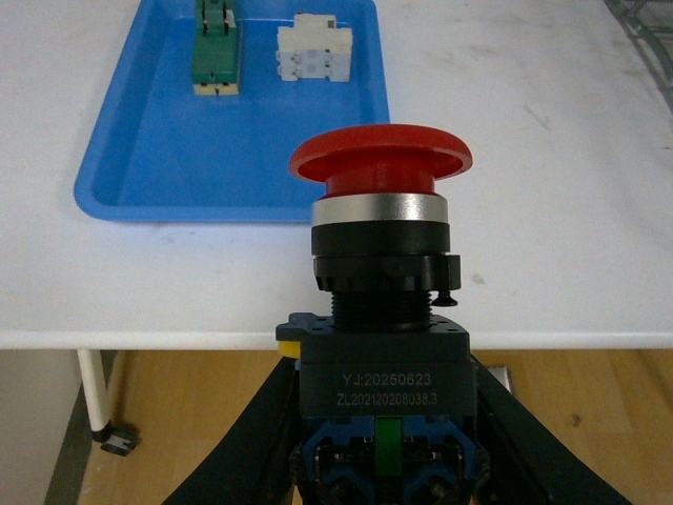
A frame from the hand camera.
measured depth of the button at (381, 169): 3.0in
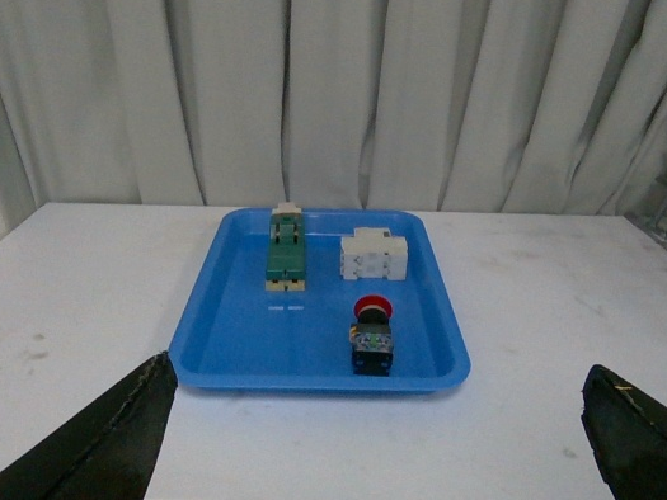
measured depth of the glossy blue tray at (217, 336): 20.0in
